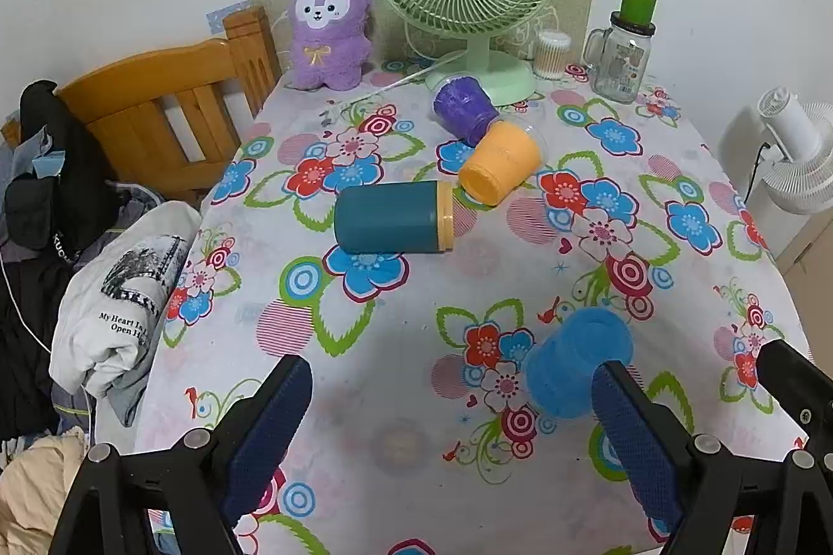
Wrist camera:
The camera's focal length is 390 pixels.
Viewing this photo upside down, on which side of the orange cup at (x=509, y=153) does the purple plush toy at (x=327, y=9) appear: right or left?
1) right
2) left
1
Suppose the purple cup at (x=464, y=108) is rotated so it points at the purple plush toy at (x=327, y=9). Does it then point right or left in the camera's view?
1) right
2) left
2
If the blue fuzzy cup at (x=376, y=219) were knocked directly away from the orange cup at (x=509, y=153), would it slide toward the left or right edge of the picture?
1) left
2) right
1
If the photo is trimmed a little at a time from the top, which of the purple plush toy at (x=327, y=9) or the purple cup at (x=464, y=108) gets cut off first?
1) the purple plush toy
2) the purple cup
1
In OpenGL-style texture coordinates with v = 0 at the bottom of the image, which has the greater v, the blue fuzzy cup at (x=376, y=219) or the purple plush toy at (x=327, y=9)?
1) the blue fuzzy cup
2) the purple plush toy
2
